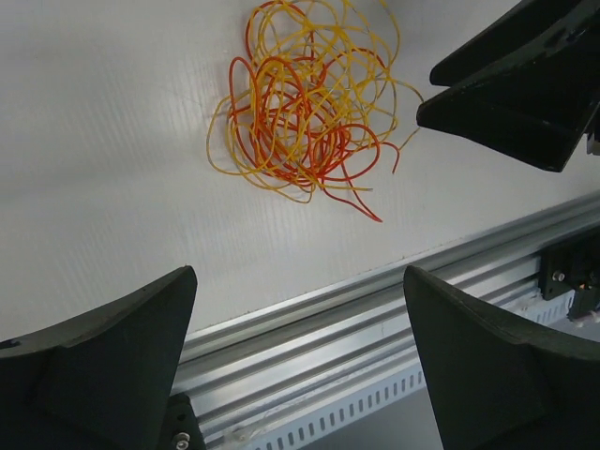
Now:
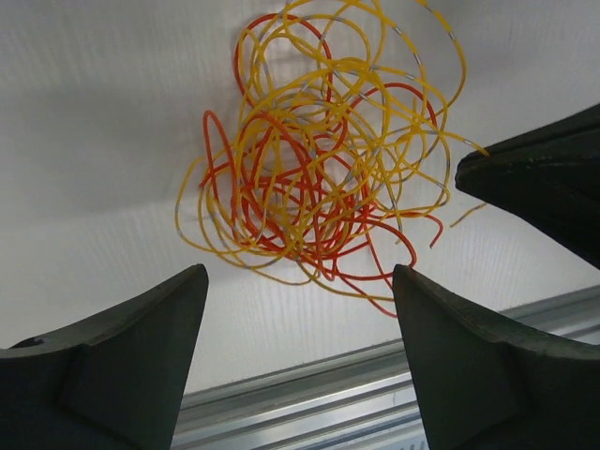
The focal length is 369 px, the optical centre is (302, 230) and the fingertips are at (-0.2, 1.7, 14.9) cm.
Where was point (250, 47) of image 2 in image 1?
[259, 19]
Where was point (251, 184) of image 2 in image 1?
[263, 115]
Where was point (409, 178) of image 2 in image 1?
[368, 113]
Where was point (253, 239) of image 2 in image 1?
[265, 162]
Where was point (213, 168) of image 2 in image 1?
[236, 104]
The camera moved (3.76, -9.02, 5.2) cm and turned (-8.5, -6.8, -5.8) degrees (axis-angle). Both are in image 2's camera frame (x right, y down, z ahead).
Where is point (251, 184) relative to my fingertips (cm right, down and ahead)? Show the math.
In image 1: (263, 115)
Lens distortion: small
Without the rotation = (263, 115) rotated by (8.5, 6.8, 5.8) degrees = (321, 51)
Parallax in y = 51 - 184 = -133 px
Pixels from centre = 51 - 230 = -179 px
Depth = (focal length * move down - pixels from centre * move ahead) / parallax = (369 * (-9.02) - (-179) * 5.2) / (-133) = (-3328.38 - (-930.8)) / (-133) = -2397.58 / (-133) = 18.0 cm
Right of the camera = (x - centre x) * depth / focal length = (251 - 302) * 18.0 / 369 = -2.5 cm
Down from the camera = (y - centre y) * depth / focal length = (184 - 230) * 18.0 / 369 = -2.2 cm
Offset = (right, down, depth) - fingertips = (-2.5, -2.2, 18.0) - (-0.2, 1.7, 14.9) = (-2.3, -3.9, 3.1) cm
Is that point where the fingertips would close? no
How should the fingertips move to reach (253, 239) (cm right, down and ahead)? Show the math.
In image 1: (265, 162)
Lens distortion: small
Without the rotation = (265, 162) rotated by (8.5, 6.8, 5.8) degrees = (318, 102)
Parallax in y = 102 - 239 = -137 px
Pixels from centre = 102 - 230 = -128 px
Depth = (focal length * move down - pixels from centre * move ahead) / parallax = (369 * (-9.02) - (-128) * 5.2) / (-137) = (-3328.38 - (-665.6)) / (-137) = -2662.78 / (-137) = 19.4 cm
Right of the camera = (x - centre x) * depth / focal length = (253 - 302) * 19.4 / 369 = -2.6 cm
Down from the camera = (y - centre y) * depth / focal length = (239 - 230) * 19.4 / 369 = 0.5 cm
Offset = (right, down, depth) - fingertips = (-2.6, 0.5, 19.4) - (-0.2, 1.7, 14.9) = (-2.4, -1.2, 4.5) cm
Is that point where the fingertips would close? no
